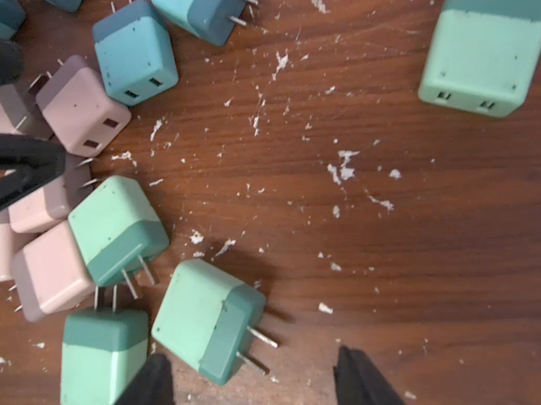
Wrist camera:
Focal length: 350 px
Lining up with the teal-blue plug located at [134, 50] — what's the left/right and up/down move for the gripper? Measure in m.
Left by 0.070 m, up by 0.054 m
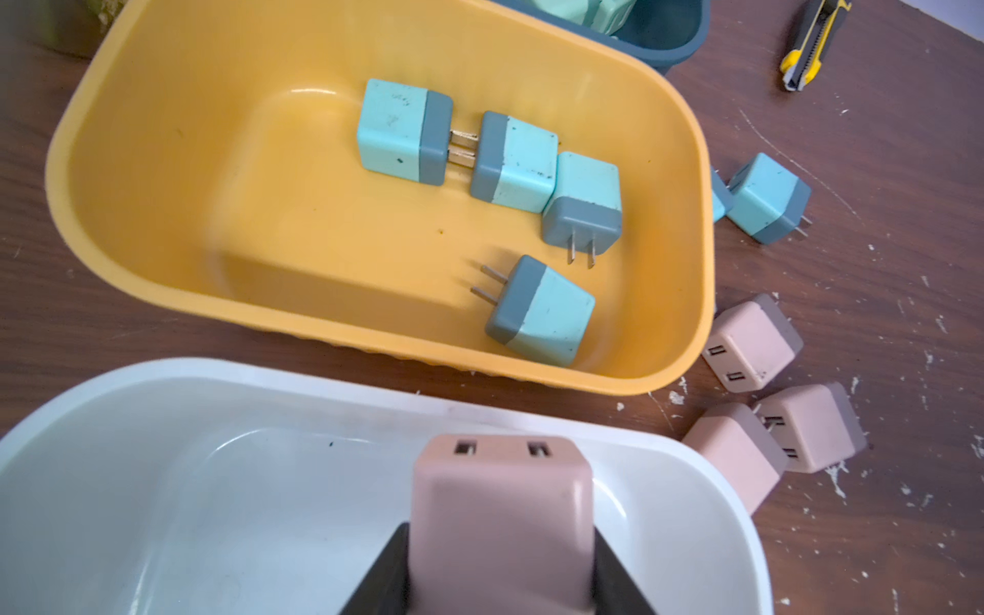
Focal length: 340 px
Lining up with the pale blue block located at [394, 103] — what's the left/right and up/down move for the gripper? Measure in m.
Left by 0.051 m, up by 0.107 m
